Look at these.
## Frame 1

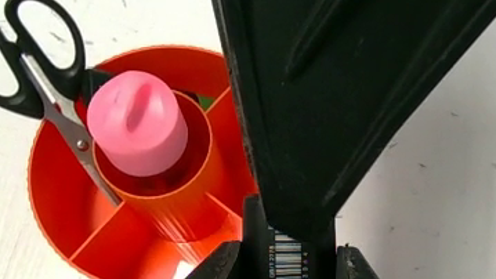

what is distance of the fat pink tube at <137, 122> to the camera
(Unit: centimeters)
About 24.2 cm
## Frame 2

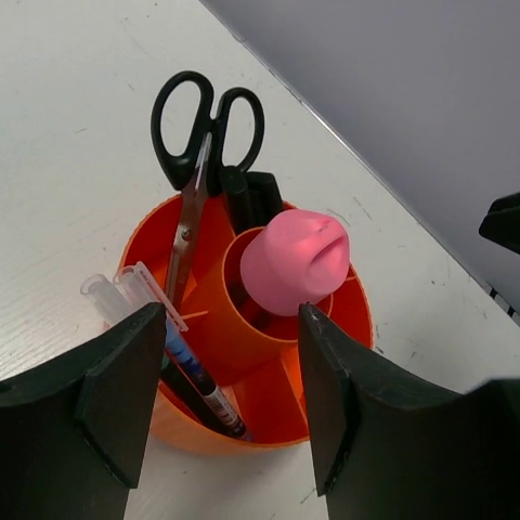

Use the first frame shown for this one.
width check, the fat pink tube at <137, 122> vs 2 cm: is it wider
Yes
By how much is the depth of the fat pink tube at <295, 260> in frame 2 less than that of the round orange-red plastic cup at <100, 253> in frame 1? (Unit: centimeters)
12.7 cm
